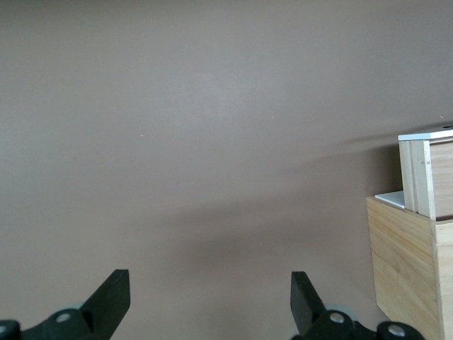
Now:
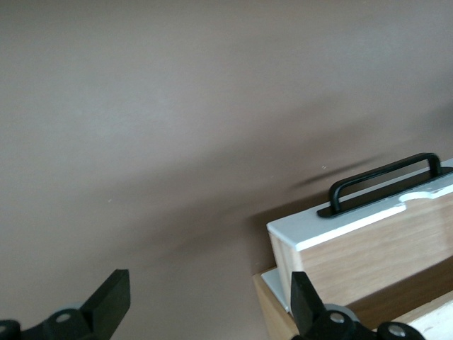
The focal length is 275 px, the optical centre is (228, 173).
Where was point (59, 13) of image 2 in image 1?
out of view
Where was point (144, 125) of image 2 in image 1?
[305, 64]
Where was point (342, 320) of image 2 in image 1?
on the gripper
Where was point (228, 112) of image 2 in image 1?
[368, 61]
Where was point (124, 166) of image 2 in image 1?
[286, 92]
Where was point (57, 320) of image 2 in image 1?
on the gripper
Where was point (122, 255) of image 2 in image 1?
[273, 157]
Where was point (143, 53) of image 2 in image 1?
[312, 11]
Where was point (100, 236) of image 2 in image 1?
[261, 141]
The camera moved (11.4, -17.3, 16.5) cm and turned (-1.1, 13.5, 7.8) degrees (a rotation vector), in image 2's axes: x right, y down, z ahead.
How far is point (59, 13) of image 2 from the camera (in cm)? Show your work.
Match in image 1: out of view, so can't triangulate
Depth by eye ≈ 35.9 cm
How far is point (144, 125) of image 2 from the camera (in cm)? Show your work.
Match in image 1: (305, 64)
Lens distortion: small
Without the rotation = (305, 64) rotated by (1.1, -13.5, -7.8) degrees = (224, 56)
Disparity in x = 224 − 144 = 80 px
Pixels from centre = 224 − 228 = -4 px
Depth = (focal length × move right − pixels from centre × move ahead) / disparity = (275 × 11.4 − (-4) × 16.5) / 80 = (3135 − (-66)) / 80 = 3201 / 80 = 40.0 cm
